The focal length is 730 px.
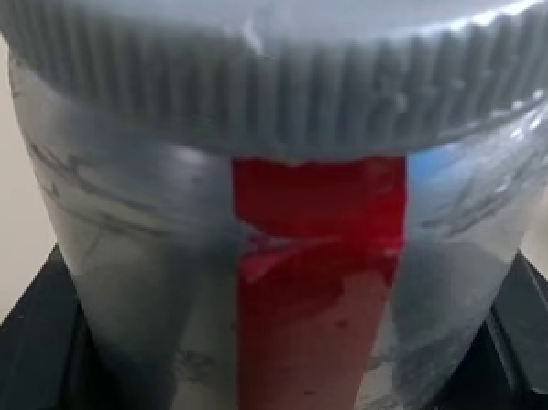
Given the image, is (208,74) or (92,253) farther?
(92,253)

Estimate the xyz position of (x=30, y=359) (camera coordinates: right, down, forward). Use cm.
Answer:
(-2.9, 1.8, 8.3)

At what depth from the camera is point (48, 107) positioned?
5.7 centimetres

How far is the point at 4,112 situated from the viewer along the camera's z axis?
0.194 m

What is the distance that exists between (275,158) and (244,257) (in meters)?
0.010

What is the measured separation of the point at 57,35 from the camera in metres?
0.048

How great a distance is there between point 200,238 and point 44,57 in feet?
0.060

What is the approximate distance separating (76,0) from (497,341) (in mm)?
62

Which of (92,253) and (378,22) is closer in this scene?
(378,22)

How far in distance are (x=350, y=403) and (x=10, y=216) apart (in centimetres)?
12.2

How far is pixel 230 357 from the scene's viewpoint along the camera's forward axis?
0.068 metres

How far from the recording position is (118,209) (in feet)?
0.194

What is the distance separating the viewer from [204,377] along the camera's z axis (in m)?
0.072

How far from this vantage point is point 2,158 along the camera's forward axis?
7.22 inches

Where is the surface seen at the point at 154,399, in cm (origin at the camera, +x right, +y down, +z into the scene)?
(-1.4, 2.3, 8.2)

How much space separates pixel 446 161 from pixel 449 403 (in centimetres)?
5.1

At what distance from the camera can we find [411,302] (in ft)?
0.217

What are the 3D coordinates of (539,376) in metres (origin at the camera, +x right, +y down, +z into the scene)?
(0.029, 0.019, 0.080)

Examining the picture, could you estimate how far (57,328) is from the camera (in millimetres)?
87

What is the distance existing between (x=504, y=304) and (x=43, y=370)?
0.056 metres
